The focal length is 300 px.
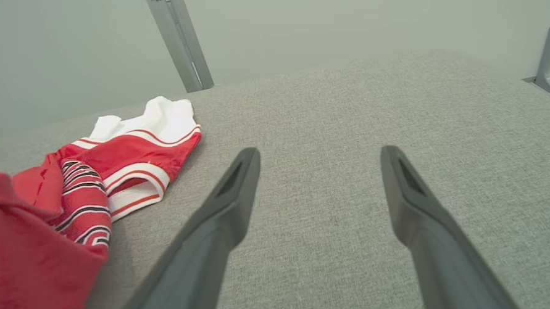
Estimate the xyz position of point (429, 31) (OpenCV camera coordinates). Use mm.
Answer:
(403, -321, 729)

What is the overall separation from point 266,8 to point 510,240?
67.1cm

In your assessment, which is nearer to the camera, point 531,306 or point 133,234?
point 531,306

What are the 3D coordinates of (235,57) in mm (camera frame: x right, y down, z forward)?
(-100, -247, 767)

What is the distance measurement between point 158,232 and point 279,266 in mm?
102

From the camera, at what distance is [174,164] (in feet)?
0.953

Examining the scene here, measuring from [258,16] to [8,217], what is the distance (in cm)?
66.1

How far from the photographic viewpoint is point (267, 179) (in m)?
0.269

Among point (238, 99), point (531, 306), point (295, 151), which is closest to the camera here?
point (531, 306)

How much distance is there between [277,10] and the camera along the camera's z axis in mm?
697

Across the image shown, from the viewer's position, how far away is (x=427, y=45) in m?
0.751

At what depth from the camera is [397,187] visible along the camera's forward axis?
3.29 inches

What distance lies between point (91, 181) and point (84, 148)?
2.85 inches

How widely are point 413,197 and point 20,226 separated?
18.7cm

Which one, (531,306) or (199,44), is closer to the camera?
(531,306)

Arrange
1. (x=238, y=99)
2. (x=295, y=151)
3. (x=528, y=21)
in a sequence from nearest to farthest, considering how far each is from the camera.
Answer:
1. (x=295, y=151)
2. (x=238, y=99)
3. (x=528, y=21)

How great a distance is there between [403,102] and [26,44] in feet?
2.709

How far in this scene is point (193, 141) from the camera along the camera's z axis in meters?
0.314

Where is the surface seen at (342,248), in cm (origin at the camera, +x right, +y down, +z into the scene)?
(4.6, 6.4, 20.7)

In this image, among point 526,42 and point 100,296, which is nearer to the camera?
point 100,296

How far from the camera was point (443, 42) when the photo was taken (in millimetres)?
747

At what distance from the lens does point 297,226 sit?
0.745 feet

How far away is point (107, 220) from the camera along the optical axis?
0.238 metres
